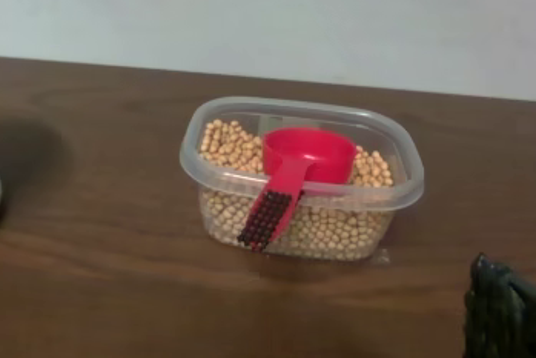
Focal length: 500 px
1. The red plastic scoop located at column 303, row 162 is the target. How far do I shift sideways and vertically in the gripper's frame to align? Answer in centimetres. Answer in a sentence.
The alignment correction needed for the red plastic scoop located at column 303, row 162 in the gripper's own frame is 6.4cm right and 7.5cm down.
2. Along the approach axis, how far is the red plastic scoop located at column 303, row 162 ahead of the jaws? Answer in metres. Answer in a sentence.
In the pointing direction, the distance still to close between the jaws and the red plastic scoop located at column 303, row 162 is 0.223m.
